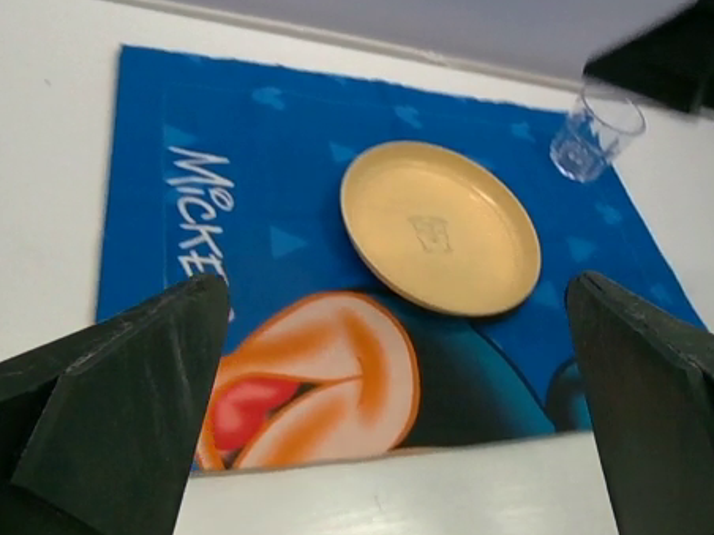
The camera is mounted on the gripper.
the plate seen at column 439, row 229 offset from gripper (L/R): Right 1.0 inches
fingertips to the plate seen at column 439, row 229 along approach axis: 11.0 inches
